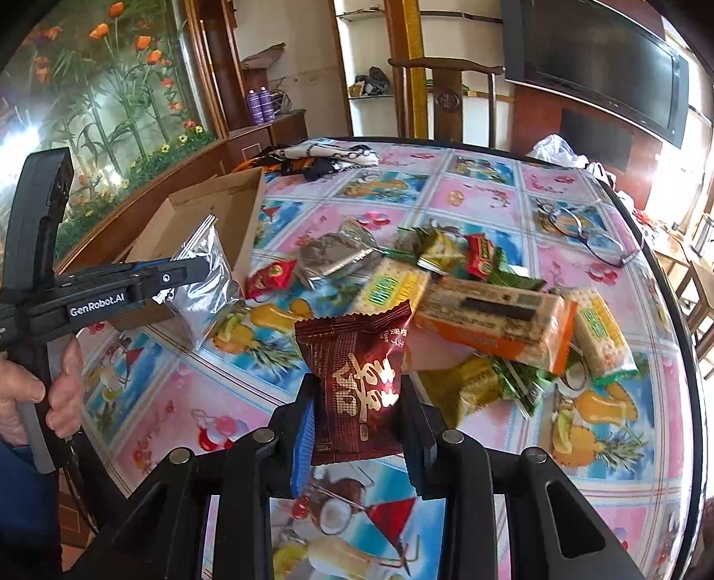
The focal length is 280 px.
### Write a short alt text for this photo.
A gripper holds a dark red snack packet above a table with a colourful fruit-patterned cover and more packaged snacks.

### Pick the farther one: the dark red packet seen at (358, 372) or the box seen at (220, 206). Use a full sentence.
Of the dark red packet seen at (358, 372) and the box seen at (220, 206), the one farther from the camera is the box.

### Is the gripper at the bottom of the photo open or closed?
It is partly open, with its jaws closed around a packet.

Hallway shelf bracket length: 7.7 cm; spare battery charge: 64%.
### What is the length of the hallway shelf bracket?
The hallway shelf bracket is 7.7 cm long.

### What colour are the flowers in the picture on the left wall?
Mostly orange

